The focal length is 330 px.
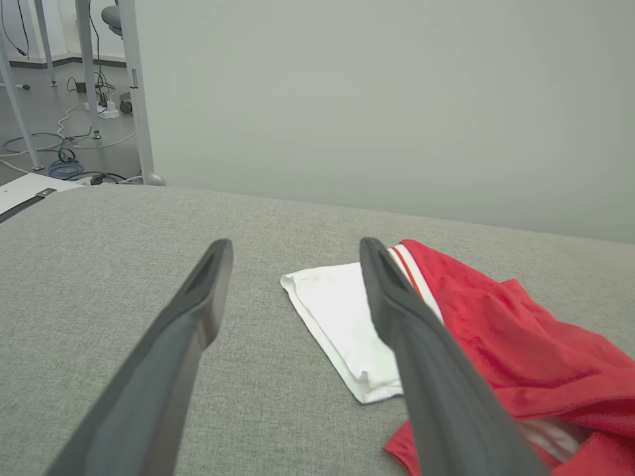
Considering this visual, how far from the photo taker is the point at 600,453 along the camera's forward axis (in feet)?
0.59

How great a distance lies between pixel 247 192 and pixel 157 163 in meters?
0.20

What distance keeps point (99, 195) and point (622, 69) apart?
82.2 centimetres

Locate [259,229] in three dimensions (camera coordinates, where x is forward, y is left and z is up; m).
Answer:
(0.358, 0.065, 0.010)

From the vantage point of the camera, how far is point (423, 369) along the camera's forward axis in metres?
0.07

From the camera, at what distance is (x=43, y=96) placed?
1.70 meters

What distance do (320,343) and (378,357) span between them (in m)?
0.04

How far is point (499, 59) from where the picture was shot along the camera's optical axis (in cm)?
53.4

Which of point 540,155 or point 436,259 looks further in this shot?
point 540,155

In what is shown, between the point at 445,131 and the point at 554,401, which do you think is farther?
the point at 445,131

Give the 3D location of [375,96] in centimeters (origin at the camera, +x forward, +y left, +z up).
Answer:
(56.8, -10.0, 24.9)

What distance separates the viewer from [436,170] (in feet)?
2.13

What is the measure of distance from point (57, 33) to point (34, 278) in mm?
2938

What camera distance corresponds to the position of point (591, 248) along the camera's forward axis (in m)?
0.47

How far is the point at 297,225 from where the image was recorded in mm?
379

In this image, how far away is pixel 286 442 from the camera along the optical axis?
0.19 metres

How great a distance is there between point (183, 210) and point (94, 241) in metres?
0.10

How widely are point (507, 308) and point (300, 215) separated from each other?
23.4 centimetres

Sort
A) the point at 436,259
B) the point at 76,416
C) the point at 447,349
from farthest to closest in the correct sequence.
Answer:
the point at 436,259, the point at 76,416, the point at 447,349

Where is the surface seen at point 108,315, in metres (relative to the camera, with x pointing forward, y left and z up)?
(0.235, 0.163, -0.061)

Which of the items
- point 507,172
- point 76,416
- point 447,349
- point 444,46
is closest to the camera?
point 447,349

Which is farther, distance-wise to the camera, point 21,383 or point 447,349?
point 21,383

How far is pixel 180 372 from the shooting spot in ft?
0.21
